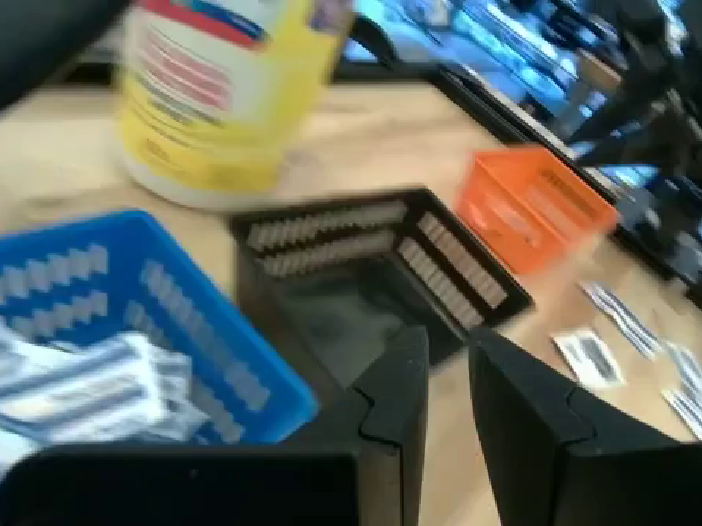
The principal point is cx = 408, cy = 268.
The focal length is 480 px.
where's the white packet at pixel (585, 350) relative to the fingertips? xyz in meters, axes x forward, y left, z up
(0.278, -0.135, -0.049)
